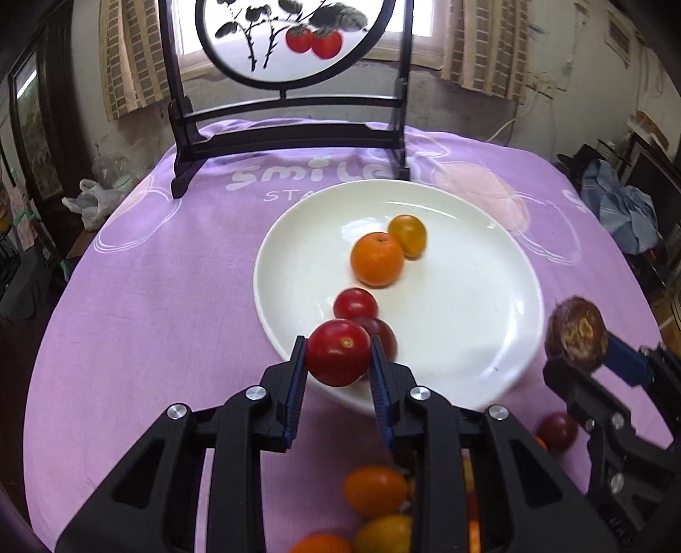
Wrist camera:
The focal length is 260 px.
(1) With pixel columns counted from the left edge, is the white plate seen at (464, 308)'s column minus the centre column negative or positive?
Solution: Positive.
(2) If the wrist turned the camera toward the white plate seen at (464, 308), would it be turning right or left?
Solution: Right.
